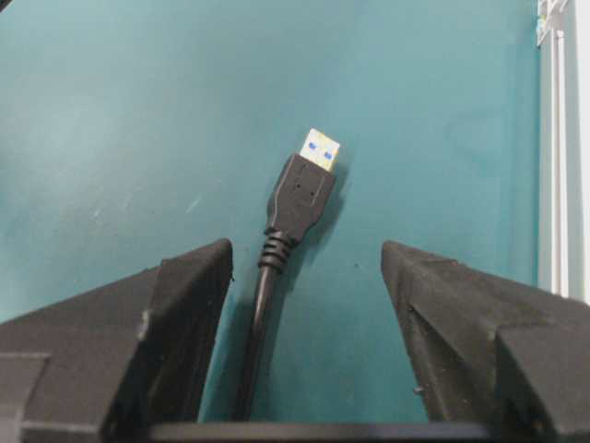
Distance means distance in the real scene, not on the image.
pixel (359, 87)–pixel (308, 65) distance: 21 millimeters.
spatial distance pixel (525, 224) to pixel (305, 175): 76 millimeters.
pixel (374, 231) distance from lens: 192 millimeters.
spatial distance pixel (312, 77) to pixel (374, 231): 66 millimeters.
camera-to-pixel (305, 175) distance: 185 millimeters.
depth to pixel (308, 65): 223 millimeters.
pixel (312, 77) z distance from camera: 220 millimeters.
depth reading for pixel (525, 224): 200 millimeters.
